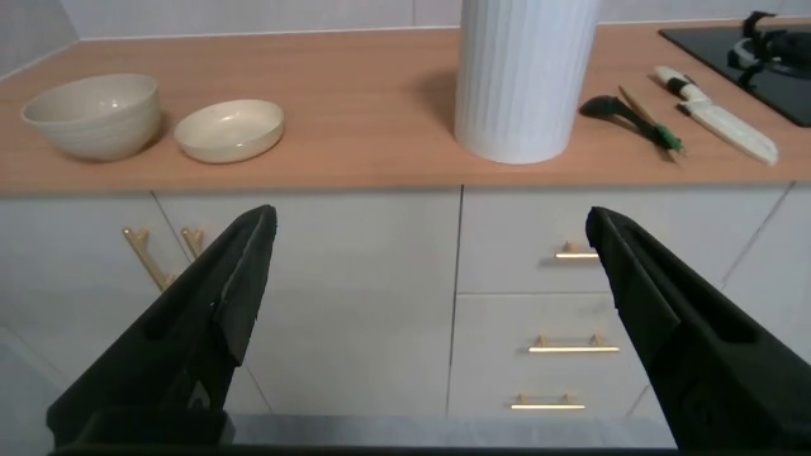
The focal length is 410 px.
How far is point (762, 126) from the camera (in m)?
0.540
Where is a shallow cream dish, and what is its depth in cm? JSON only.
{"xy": [232, 131], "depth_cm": 55.7}
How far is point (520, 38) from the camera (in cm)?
39.2
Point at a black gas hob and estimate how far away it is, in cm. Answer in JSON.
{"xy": [755, 55], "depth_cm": 67.5}
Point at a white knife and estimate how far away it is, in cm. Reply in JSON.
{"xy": [719, 120], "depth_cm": 52.6}
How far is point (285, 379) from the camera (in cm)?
82.7
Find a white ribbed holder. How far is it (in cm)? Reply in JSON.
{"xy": [527, 37], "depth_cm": 38.9}
